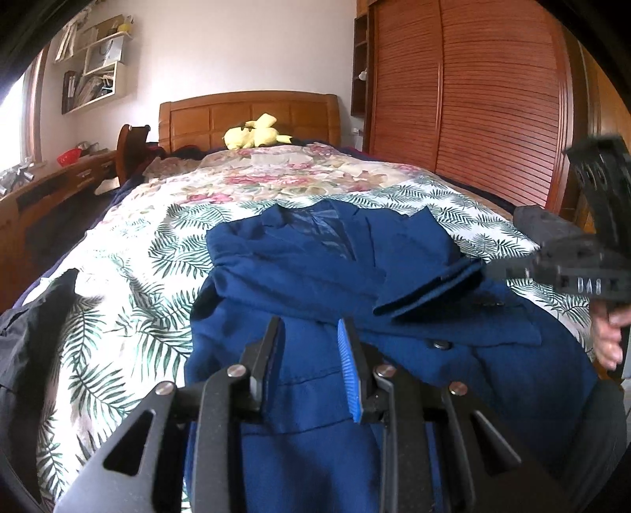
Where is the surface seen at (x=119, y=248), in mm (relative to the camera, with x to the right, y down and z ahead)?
(-422, -31, 402)

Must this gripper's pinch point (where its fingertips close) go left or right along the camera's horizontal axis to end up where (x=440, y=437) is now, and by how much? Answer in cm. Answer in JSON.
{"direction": "right", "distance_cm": 4.1}

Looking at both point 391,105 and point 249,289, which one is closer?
point 249,289

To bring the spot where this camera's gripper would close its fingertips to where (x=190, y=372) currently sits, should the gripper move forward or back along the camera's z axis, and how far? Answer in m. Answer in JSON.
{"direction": "forward", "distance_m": 0.021}

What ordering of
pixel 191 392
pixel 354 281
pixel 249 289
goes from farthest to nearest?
pixel 354 281 > pixel 249 289 > pixel 191 392

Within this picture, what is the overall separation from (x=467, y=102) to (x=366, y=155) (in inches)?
32.55

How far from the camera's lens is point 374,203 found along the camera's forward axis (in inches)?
26.12

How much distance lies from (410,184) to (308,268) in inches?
24.51

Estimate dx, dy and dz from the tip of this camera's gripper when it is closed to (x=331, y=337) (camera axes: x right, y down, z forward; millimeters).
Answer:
(17, 35, 86)

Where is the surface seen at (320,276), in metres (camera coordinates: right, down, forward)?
(0.011, 0.019, 0.337)

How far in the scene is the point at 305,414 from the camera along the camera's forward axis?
0.150 meters

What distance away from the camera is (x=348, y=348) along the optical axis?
0.302 feet

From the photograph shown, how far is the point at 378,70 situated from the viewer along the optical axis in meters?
1.282

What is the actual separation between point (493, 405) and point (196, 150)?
1809 mm

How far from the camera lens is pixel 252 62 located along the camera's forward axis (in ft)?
4.528

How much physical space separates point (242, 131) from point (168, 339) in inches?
63.36

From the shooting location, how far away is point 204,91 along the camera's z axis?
1.389 meters

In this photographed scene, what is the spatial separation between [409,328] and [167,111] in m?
2.022

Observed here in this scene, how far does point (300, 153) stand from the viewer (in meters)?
1.438

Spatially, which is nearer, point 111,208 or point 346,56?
point 111,208

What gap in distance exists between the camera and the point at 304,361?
195 mm

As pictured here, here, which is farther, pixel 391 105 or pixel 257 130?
pixel 257 130

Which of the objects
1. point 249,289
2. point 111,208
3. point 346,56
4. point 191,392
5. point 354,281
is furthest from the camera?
point 346,56

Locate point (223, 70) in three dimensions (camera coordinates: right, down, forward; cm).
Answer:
(-69.7, -149.4, 134.3)

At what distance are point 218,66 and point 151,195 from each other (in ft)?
4.443

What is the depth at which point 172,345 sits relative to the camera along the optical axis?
0.678 ft

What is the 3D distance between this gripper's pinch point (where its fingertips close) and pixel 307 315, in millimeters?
114
